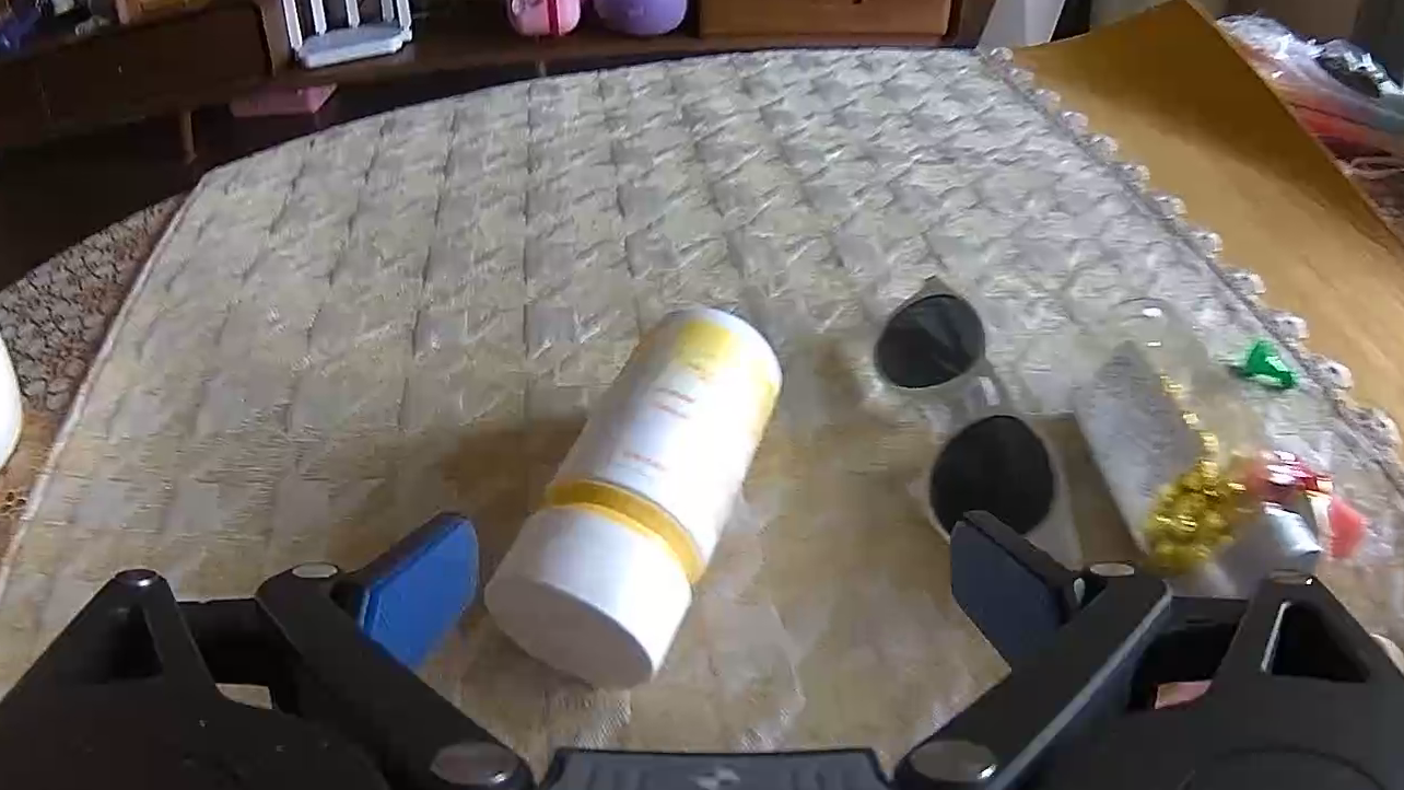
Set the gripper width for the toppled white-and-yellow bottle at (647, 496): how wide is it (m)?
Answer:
0.044 metres
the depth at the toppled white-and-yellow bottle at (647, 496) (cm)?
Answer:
19.2 centimetres
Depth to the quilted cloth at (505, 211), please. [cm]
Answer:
37.3 centimetres
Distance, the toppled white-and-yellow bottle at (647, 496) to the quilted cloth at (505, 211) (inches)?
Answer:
8.6 inches
